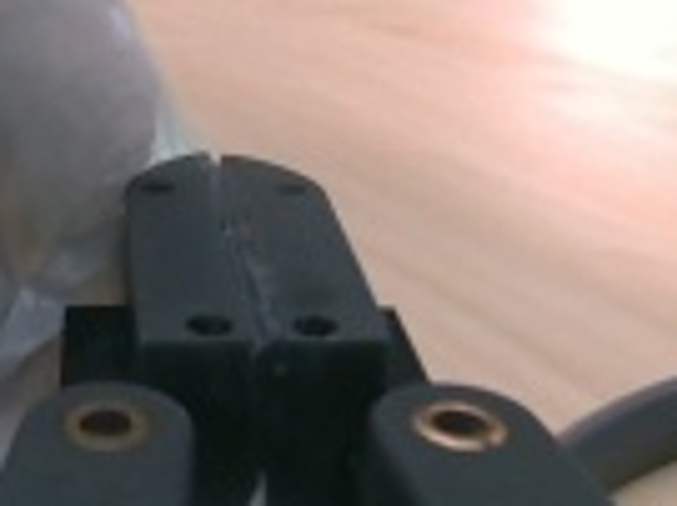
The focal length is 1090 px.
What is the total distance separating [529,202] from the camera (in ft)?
1.383

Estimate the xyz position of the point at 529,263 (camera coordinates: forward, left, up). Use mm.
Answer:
(400, -64, -3)

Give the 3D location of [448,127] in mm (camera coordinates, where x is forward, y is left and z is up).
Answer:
(458, -43, 51)

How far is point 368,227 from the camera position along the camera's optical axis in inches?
16.68

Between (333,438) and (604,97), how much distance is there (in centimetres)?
39.5

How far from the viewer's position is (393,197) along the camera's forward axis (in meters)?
0.433

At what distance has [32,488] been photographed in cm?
6.2

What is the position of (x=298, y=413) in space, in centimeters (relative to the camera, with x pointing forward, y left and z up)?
(8.3, 0.3, -1.2)

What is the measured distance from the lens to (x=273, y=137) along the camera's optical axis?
18.52 inches

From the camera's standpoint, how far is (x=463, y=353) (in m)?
0.376

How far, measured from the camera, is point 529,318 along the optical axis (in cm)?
38.2

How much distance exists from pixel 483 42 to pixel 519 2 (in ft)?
0.106

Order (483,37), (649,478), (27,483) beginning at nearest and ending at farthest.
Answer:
(27,483)
(649,478)
(483,37)

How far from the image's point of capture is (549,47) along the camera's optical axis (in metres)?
0.488

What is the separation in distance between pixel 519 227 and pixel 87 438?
35.4 centimetres

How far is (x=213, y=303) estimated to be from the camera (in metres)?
0.088

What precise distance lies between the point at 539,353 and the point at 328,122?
149 millimetres

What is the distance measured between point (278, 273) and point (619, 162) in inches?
13.96

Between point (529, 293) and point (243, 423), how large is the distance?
0.315 m

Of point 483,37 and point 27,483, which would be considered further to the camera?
point 483,37

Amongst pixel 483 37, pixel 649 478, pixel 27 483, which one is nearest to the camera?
pixel 27 483
